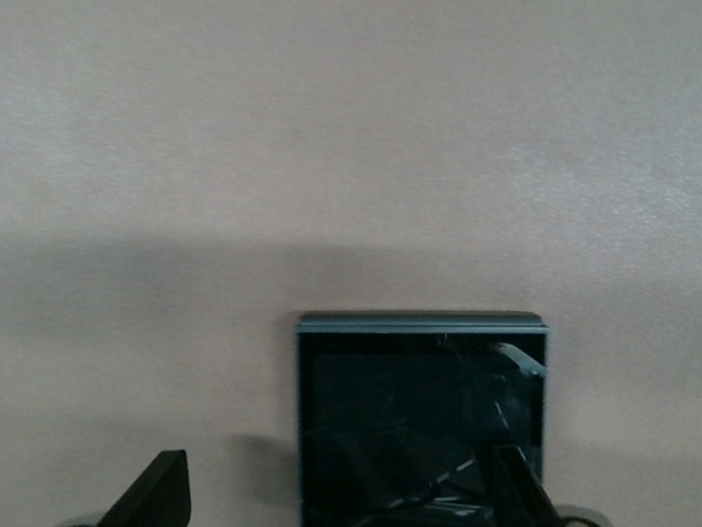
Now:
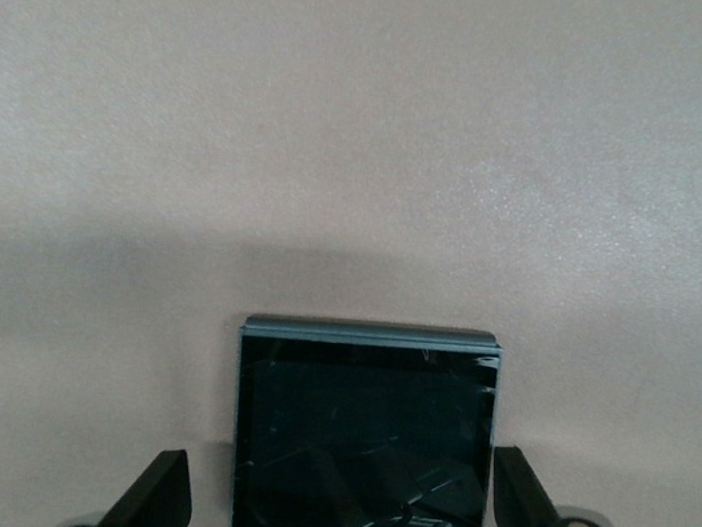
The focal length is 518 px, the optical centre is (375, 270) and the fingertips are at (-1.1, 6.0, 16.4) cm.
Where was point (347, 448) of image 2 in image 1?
[405, 433]
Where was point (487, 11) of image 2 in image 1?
out of view
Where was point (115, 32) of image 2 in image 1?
[152, 54]
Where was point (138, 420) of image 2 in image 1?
[200, 419]
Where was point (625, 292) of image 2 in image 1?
[665, 264]
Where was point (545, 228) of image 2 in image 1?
[580, 207]
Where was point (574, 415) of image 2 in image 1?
[623, 388]
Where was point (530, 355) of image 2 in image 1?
[575, 332]
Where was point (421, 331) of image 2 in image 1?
[467, 316]
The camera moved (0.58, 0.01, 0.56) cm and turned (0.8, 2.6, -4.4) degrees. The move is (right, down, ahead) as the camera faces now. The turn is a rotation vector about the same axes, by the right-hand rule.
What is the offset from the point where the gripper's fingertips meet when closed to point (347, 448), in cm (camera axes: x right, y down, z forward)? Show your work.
In image 1: (405, 433)
Lens distortion: small
Without the rotation = (405, 433) rotated by (-0.8, -2.6, 4.4) degrees = (369, 442)
Disparity in x = 369 − 347 = 22 px
Pixels from centre = 369 − 375 = -6 px
Depth = (focal length × move right − pixels from centre × move ahead) ÷ disparity = (518 × 0.58 − (-6) × 0.56) ÷ 22 = (300.44 − (-3.36)) ÷ 22 = 303.8 ÷ 22 = 13.8 cm
Right of the camera = (x − centre x) × depth ÷ focal length = (347 − 375) × 13.8 ÷ 518 = -0.7 cm
Down from the camera = (y − centre y) × depth ÷ focal length = (448 − 270) × 13.8 ÷ 518 = 4.7 cm
From the fingertips = (right, down, depth) − fingertips = (-0.7, 4.7, 13.8) − (-1.1, 6.0, 16.4) = (0.4, -1.3, -2.6) cm
Between the fingers? maybe
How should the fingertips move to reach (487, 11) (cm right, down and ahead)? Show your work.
In image 1: out of view, so can't triangulate
Depth by eye ≈ 14.8 cm
Right of the camera = (x − centre x) × depth ÷ focal length = (487 − 375) × 14.8 ÷ 518 = 3.2 cm
Down from the camera = (y − centre y) × depth ÷ focal length = (11 − 270) × 14.8 ÷ 518 = -7.4 cm
From the fingertips = (right, down, depth) − fingertips = (3.2, -7.4, 14.8) − (-1.1, 6.0, 16.4) = (4.3, -13.4, -1.6) cm
Between the fingers? no
